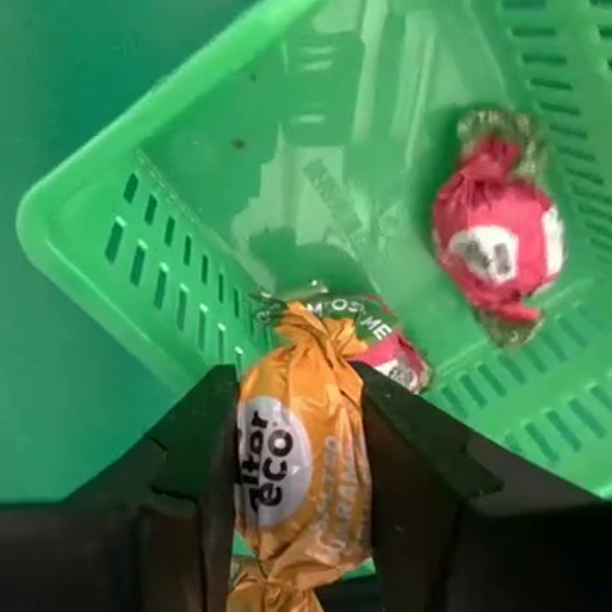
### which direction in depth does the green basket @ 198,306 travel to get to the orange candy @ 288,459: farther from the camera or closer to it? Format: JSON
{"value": "closer"}

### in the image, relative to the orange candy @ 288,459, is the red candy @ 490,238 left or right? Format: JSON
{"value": "right"}

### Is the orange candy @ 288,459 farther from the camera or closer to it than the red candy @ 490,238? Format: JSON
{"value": "closer"}

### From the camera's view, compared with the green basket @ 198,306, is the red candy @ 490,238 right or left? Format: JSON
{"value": "right"}

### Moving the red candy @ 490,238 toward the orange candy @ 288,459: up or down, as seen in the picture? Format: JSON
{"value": "down"}

